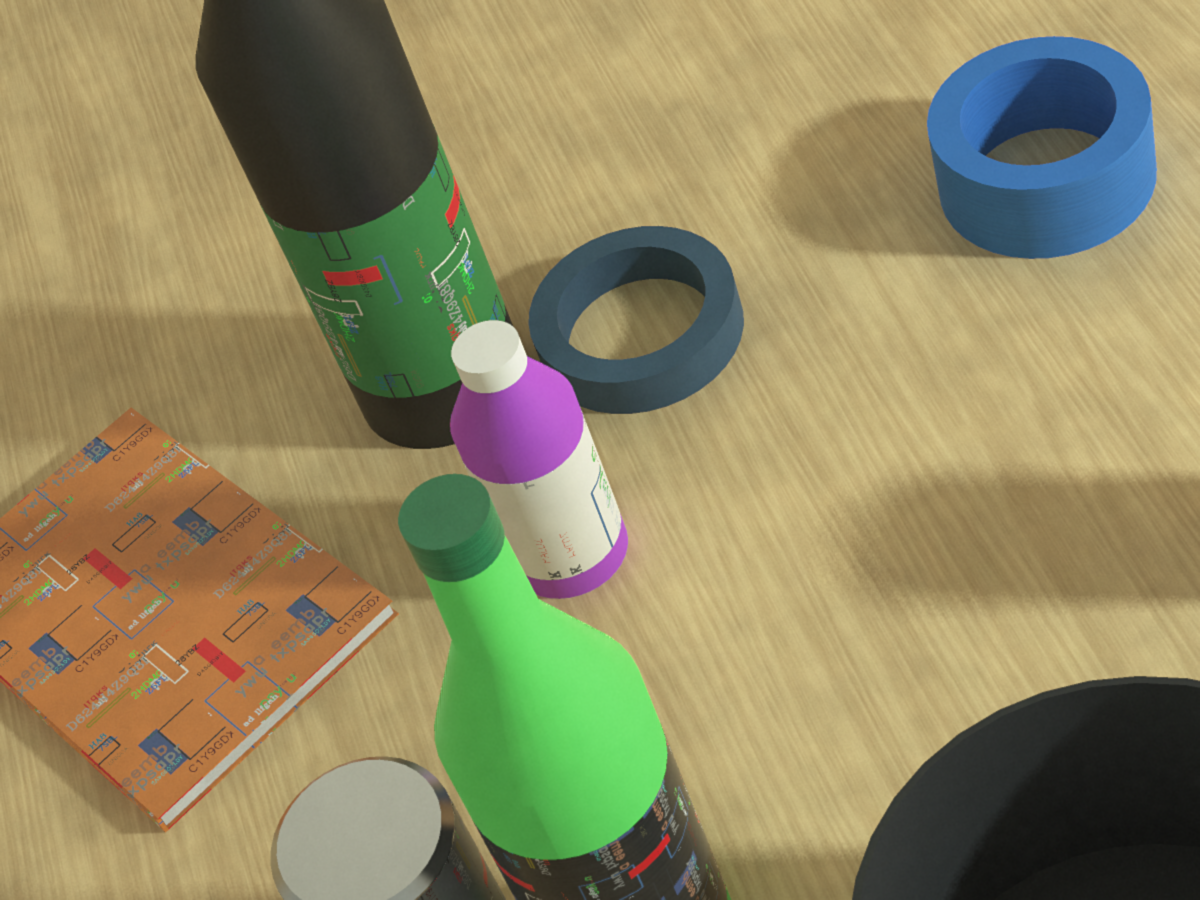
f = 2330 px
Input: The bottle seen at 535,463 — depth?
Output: roughly 100.7 cm
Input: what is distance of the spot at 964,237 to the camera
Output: roughly 116.3 cm
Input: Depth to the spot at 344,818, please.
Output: roughly 89.5 cm
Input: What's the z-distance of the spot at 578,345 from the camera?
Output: roughly 118.1 cm
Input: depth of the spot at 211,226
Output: roughly 130.9 cm
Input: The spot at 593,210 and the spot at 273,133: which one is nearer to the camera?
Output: the spot at 273,133
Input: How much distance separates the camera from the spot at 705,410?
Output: roughly 113.2 cm
